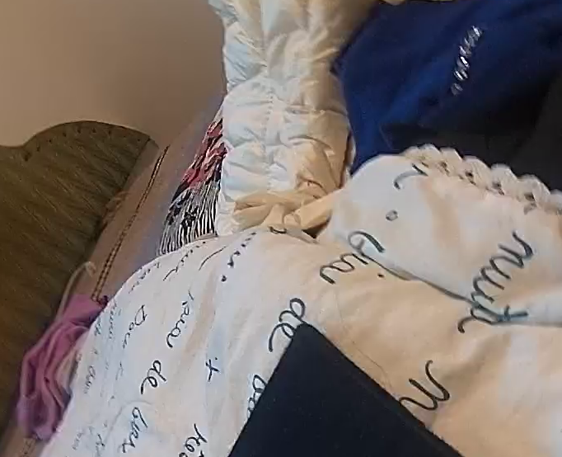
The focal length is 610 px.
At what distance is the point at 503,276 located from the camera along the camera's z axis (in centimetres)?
18.1

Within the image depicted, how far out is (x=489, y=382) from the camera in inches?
6.41

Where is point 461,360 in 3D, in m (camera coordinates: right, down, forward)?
(0.054, 0.039, 0.175)

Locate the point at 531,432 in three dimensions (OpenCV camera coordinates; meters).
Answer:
(0.064, 0.051, 0.142)

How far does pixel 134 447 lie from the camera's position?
345mm

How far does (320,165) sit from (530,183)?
200 mm

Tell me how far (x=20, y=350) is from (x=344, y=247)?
134.1 cm

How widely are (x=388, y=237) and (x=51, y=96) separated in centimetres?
190.5

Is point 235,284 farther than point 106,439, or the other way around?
point 106,439

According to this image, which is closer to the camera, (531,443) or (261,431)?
(531,443)

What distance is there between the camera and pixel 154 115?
1977mm

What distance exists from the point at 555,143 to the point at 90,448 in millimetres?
428

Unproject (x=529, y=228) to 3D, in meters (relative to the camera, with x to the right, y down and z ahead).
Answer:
(0.077, -0.002, 0.183)

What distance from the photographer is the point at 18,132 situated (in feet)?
5.77

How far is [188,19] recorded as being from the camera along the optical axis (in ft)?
5.71

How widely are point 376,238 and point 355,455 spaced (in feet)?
0.28

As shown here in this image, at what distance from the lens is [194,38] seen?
1.77 metres

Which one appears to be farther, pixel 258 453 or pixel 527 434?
pixel 258 453

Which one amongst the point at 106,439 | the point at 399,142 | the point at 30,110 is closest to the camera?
the point at 399,142

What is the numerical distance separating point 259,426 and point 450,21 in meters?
0.24

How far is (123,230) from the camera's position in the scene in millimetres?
1357

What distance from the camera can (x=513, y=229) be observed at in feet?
0.61

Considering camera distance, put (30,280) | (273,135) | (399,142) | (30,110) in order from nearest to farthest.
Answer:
1. (399,142)
2. (273,135)
3. (30,280)
4. (30,110)
